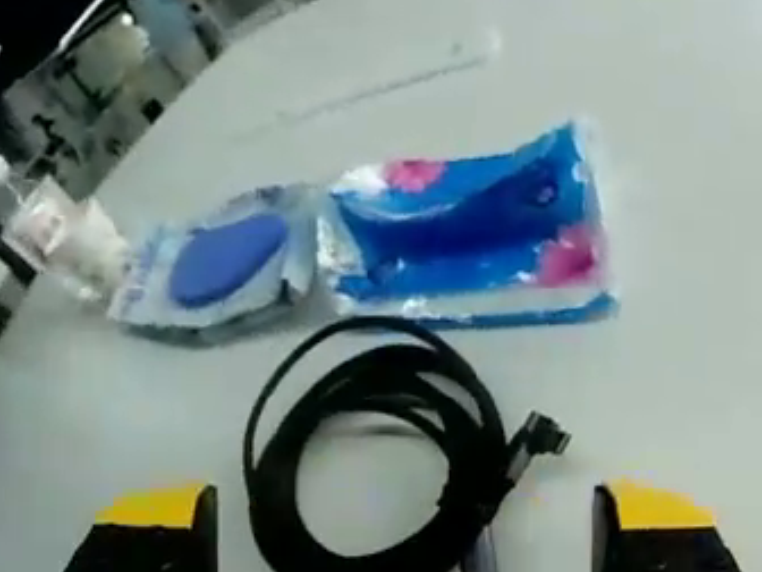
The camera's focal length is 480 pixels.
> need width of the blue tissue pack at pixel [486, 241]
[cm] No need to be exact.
13
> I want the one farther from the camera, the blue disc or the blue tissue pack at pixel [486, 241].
blue disc
